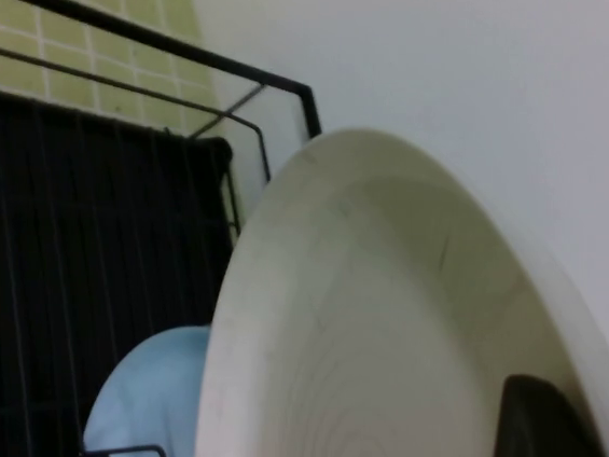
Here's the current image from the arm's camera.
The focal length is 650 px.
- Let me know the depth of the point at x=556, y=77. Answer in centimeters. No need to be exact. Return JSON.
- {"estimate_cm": 33}
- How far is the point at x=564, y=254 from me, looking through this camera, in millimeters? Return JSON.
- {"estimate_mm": 328}
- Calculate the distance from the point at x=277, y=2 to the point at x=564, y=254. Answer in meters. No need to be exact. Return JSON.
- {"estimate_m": 0.29}
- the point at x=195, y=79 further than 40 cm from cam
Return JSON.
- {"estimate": true}
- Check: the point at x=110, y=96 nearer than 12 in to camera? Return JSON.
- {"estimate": false}
